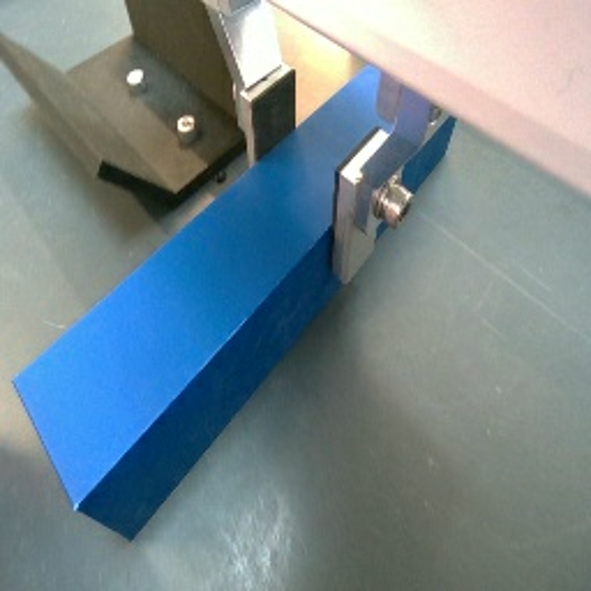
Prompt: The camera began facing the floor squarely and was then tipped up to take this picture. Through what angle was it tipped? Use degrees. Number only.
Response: 35

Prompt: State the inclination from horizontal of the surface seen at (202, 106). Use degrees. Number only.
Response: 1

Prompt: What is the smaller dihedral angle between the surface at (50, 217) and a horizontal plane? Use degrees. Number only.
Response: 0

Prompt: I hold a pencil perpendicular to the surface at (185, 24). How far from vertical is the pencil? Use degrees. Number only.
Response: 89

